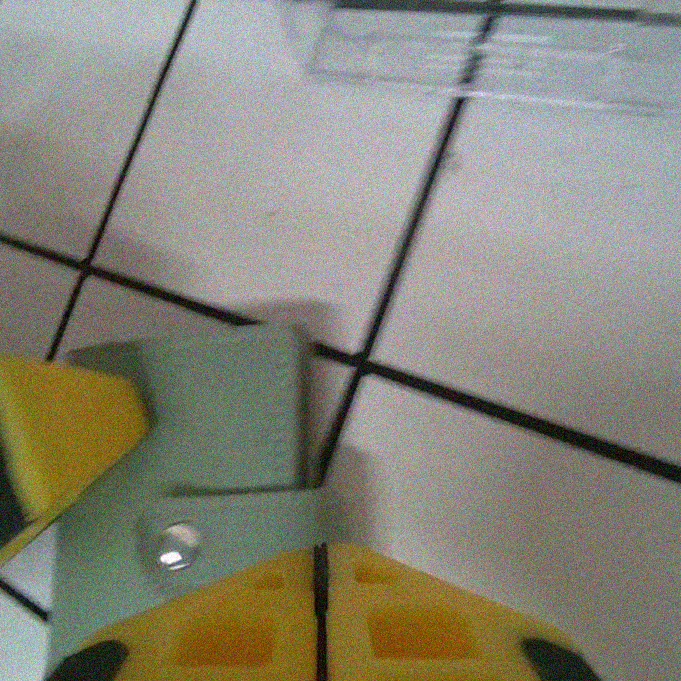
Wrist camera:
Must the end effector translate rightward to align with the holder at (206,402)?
no
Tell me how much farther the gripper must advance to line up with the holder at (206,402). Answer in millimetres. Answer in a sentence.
For the fingertips to be even with the holder at (206,402), the arm must advance 59 mm.
